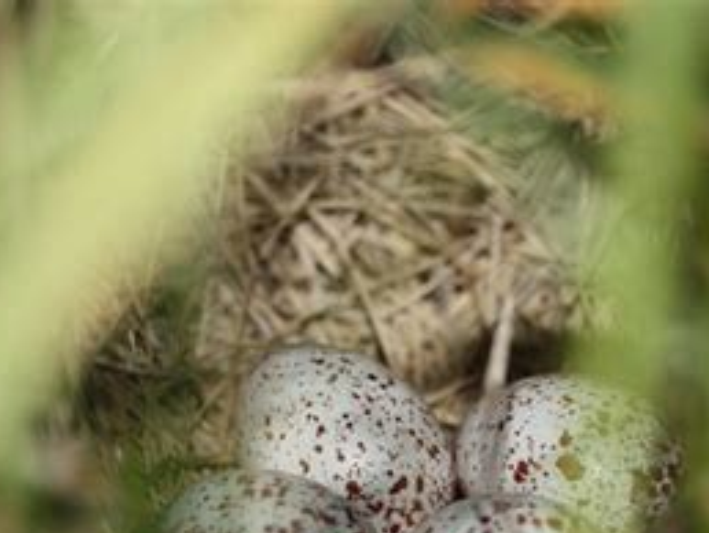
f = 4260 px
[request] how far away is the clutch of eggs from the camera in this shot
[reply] 51.8 centimeters
